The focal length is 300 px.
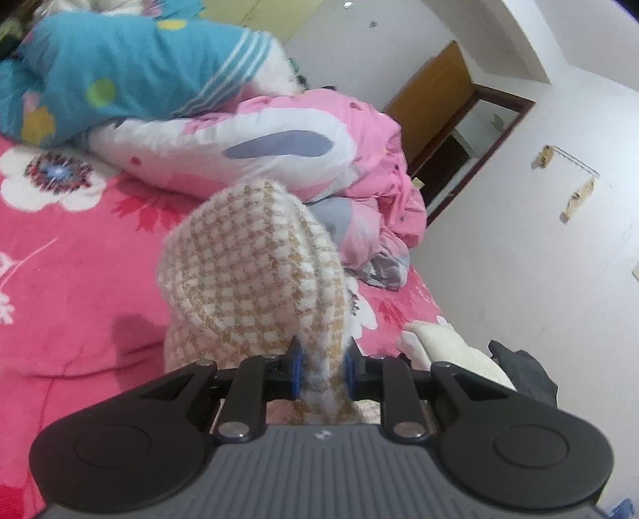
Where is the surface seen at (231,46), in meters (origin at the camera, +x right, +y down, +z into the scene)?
(-0.174, -0.439, 0.429)

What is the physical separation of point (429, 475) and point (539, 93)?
2.67 metres

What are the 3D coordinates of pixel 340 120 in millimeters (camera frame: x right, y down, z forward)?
(42, -369, 640)

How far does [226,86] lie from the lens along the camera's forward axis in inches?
18.34

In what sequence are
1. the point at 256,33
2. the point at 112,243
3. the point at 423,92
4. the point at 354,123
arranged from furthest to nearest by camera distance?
the point at 423,92 → the point at 354,123 → the point at 256,33 → the point at 112,243

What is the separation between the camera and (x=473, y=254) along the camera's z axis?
171.7 cm

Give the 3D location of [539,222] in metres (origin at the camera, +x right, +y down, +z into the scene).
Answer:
(1.265, -0.310, 1.389)

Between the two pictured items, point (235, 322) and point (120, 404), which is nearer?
point (120, 404)

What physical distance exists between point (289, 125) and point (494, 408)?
559 millimetres

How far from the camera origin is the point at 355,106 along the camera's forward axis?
74.5 centimetres

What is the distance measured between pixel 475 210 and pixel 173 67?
193.3cm

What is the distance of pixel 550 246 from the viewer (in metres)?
1.29

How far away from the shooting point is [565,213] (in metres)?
1.26

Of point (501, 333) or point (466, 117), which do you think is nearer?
point (501, 333)

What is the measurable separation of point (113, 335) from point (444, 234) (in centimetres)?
205.1

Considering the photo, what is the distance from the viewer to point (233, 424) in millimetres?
63

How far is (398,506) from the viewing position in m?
0.04

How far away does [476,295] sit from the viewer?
63.35 inches

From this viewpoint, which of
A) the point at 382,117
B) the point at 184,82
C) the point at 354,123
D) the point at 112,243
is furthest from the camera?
the point at 382,117

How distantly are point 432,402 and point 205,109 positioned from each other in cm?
59.3

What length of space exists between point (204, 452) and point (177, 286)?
5.61 inches

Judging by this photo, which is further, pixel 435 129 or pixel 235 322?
pixel 435 129

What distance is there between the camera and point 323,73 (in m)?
1.98
